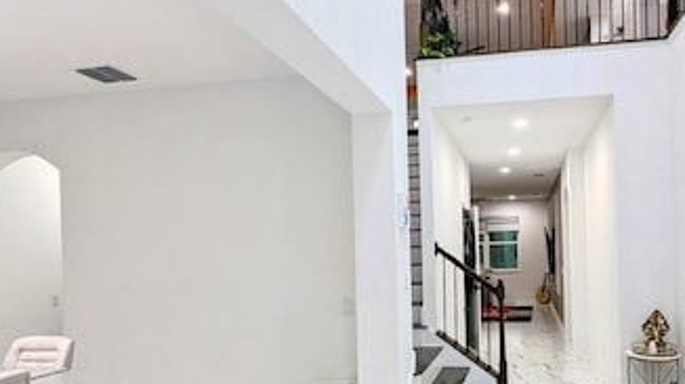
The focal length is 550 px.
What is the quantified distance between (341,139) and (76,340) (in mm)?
2852

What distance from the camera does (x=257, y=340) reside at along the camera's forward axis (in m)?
4.44

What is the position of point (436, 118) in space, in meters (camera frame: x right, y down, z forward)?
(0.93, -0.69, 5.32)

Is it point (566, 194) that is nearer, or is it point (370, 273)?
point (370, 273)

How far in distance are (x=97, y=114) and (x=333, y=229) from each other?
7.51 ft

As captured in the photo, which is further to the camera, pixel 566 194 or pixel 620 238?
pixel 566 194

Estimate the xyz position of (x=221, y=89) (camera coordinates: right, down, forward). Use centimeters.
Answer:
(-92, -80, 472)

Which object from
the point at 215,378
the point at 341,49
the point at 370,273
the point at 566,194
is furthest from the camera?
the point at 566,194

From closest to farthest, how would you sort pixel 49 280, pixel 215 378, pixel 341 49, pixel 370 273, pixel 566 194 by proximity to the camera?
pixel 341 49 → pixel 370 273 → pixel 215 378 → pixel 49 280 → pixel 566 194

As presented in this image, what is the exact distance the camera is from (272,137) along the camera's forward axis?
179 inches

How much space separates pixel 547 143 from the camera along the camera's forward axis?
21.7ft

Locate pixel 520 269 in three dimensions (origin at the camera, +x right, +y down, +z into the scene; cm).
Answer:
(431, 188, 1261)

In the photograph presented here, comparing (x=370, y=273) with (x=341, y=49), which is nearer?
(x=341, y=49)

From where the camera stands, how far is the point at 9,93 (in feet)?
16.8

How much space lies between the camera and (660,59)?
4449 mm

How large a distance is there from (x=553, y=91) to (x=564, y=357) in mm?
3910

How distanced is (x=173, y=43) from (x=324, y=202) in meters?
1.48

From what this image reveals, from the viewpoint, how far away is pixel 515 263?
1263cm

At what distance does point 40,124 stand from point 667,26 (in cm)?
546

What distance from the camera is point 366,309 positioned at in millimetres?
3772

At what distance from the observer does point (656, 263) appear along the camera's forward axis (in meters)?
4.31

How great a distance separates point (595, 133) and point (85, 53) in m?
4.75

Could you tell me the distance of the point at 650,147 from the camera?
4393mm
